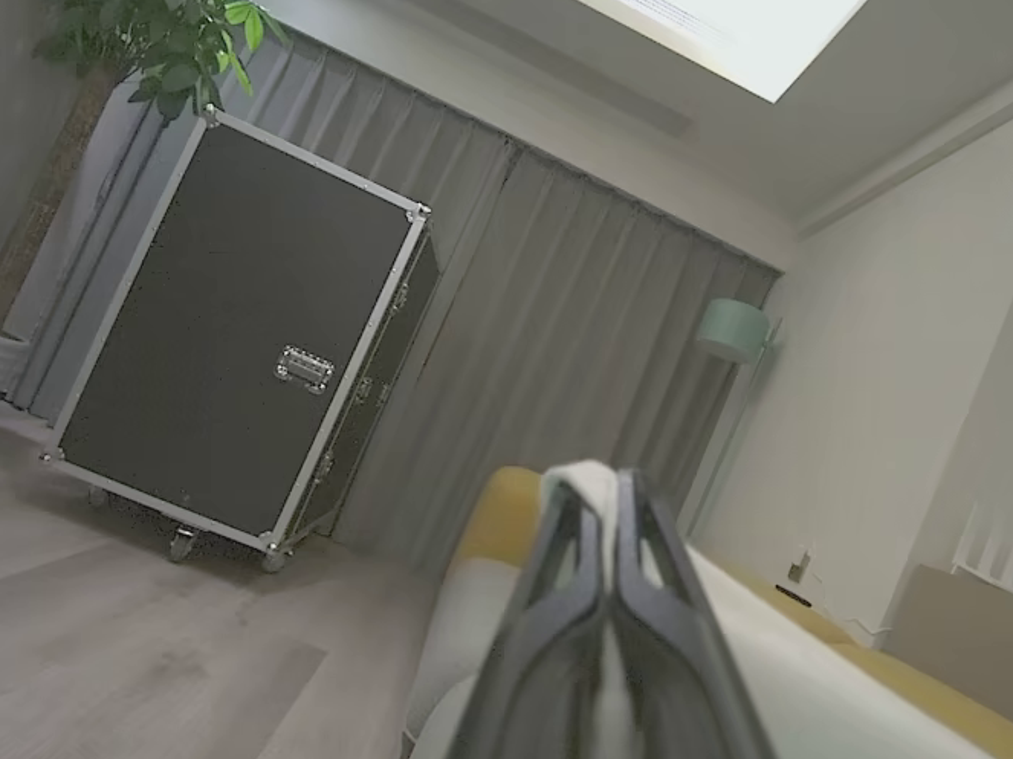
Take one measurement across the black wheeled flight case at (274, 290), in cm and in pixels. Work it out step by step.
Real span ≈ 115.7 cm
Opposite edges: (169, 519), (333, 164)
Apparent span = √((333 − 169)² + (519 − 164)²) = 391 px
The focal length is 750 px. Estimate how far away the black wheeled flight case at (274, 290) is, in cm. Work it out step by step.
Distance = focal length × real span / apparent span = 750 × 115.7 / 391 = 221.9 cm
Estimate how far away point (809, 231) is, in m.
3.484
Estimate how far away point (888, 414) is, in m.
2.126
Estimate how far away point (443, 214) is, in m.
3.375
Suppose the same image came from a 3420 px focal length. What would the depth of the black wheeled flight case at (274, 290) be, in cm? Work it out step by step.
Distance = focal length × real span / apparent span = 3420 × 115.7 / 391 = 1012.0 cm
